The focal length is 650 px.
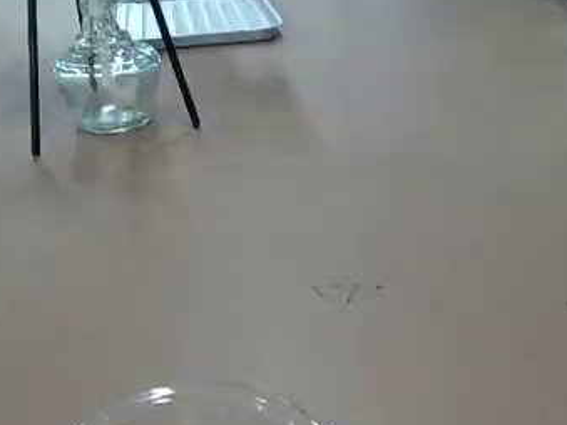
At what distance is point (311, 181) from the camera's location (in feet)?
1.312

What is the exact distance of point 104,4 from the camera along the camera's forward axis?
18.00 inches

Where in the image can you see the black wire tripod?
(34, 71)

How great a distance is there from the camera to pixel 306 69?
0.599m

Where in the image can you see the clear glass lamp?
(109,81)

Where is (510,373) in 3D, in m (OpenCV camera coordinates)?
(0.087, 0.062, 0.248)

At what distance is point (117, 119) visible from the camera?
0.473 meters

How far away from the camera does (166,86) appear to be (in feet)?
1.882

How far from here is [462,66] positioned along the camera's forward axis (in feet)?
1.948

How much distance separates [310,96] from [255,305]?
28.2 cm

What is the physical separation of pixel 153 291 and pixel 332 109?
0.851ft

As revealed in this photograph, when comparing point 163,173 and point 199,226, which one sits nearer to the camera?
point 199,226

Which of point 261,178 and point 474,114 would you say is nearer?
point 261,178

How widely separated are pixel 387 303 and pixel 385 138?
0.193 metres

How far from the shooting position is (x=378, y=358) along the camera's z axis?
256mm

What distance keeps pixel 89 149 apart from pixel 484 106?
0.293 meters

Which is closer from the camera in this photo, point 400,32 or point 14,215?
point 14,215

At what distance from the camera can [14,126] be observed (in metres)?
0.498

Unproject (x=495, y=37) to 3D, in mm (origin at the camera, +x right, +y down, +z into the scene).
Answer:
(209, -171, 678)
